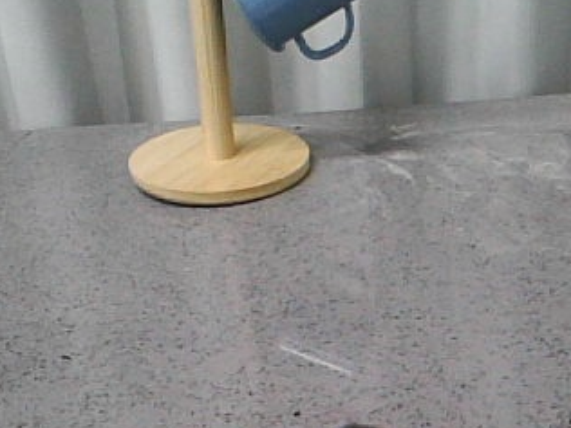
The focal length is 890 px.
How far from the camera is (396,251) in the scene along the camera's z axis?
505mm

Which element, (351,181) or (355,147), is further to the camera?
(355,147)

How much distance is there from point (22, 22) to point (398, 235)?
0.395 metres

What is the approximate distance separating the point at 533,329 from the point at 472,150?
0.804 ft

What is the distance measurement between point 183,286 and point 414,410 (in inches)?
6.69

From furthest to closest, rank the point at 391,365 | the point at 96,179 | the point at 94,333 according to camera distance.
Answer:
the point at 96,179 > the point at 94,333 > the point at 391,365

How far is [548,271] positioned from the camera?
1.540ft

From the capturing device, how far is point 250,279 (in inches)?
19.30

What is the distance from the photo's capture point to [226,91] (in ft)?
2.001

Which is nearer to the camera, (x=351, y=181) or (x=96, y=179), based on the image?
(x=351, y=181)

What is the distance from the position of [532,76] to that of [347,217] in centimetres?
29.4

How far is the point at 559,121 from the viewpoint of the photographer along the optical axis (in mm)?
682

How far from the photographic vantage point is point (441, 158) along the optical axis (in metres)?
0.635

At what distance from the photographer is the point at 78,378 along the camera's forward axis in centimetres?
41.5

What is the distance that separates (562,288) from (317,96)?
371 mm

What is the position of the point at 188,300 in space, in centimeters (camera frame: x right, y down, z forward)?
(-5.1, 4.6, 47.5)

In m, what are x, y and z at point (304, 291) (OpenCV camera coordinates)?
(0.010, 0.041, 0.472)

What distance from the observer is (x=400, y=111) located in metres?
0.737

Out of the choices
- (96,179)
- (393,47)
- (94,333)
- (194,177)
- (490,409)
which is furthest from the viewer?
(393,47)

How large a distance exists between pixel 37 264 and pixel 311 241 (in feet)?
0.529

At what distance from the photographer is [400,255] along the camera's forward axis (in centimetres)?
50.0

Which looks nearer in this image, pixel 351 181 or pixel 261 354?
pixel 261 354

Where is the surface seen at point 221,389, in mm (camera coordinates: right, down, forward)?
(-29, 79, 397)
